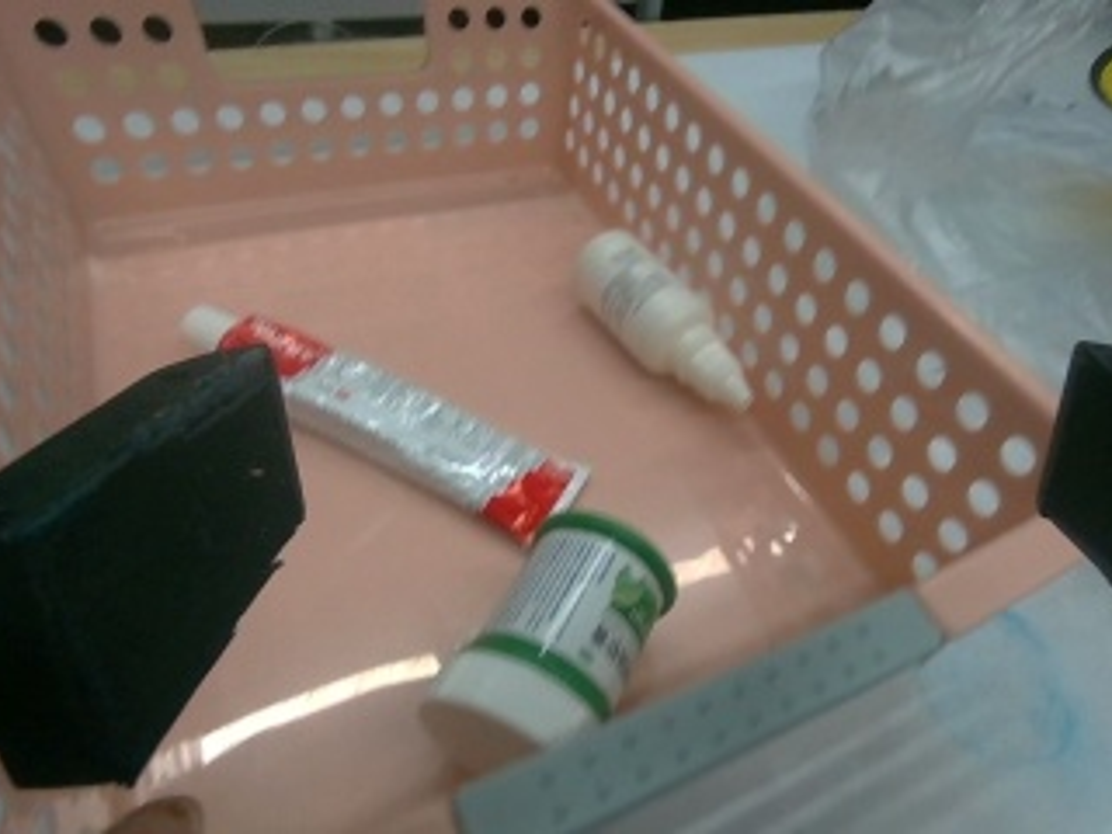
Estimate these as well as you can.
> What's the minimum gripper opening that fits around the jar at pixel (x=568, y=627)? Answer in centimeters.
Best guess: 3 cm.
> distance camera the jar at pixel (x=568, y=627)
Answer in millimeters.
162 mm.
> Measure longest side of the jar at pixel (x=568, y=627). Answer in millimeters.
63 mm, roughly.
